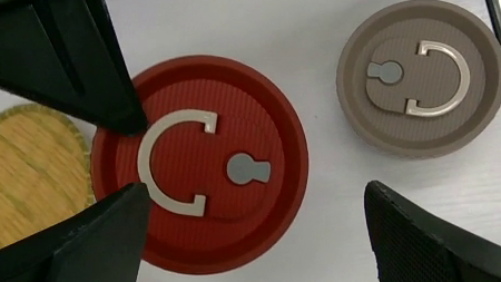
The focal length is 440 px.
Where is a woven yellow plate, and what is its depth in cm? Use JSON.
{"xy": [26, 182], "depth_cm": 47.3}
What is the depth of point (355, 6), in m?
0.392
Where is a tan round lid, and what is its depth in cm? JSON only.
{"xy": [421, 76], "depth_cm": 31.1}
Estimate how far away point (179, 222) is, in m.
0.228
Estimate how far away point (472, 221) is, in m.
0.346
